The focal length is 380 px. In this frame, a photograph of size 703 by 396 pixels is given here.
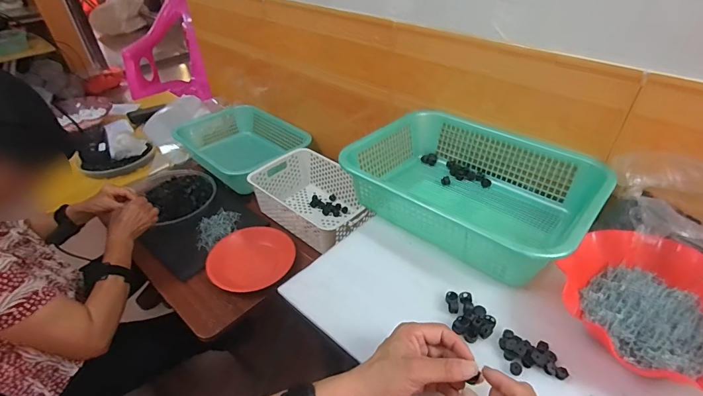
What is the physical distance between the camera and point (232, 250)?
88.2 centimetres

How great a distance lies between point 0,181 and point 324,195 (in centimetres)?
68.4

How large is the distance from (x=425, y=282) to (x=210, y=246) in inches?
22.63

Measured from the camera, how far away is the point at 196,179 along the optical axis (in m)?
1.056

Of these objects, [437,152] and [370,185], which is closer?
[370,185]

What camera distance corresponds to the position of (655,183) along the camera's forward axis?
569mm

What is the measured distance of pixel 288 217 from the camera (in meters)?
0.971

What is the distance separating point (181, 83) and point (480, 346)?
7.426ft

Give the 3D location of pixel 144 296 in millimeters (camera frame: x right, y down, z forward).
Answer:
(-797, 379, 1463)

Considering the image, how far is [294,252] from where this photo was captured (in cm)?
89.6

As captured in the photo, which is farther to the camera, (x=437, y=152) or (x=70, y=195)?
(x=70, y=195)

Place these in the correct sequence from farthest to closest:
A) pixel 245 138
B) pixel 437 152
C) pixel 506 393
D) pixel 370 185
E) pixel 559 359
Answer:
1. pixel 245 138
2. pixel 437 152
3. pixel 370 185
4. pixel 559 359
5. pixel 506 393

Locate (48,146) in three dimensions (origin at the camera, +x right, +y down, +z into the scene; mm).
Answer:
(-588, -101, 737)

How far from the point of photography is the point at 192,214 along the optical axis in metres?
0.974

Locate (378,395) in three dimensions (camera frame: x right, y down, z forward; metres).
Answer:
(0.028, 0.198, 0.382)

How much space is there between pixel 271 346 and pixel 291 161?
55.2 centimetres

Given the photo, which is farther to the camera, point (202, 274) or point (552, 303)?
point (202, 274)

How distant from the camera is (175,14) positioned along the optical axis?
2160mm

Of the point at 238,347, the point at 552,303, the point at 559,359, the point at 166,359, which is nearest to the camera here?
the point at 559,359

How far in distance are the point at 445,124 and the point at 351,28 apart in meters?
0.320

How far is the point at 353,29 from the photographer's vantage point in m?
0.874

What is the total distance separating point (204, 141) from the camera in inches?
50.46
